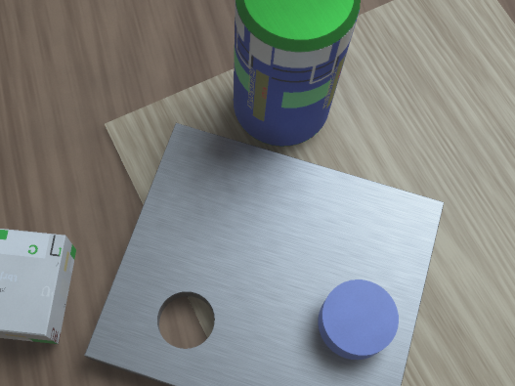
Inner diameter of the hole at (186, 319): 3.4 cm
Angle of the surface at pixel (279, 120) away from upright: 0 deg
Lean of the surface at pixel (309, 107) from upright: 0 deg
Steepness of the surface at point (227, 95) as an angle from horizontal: 0 deg
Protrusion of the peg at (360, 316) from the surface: 2.0 cm
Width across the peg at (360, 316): 4.4 cm
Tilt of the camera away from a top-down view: 21 deg
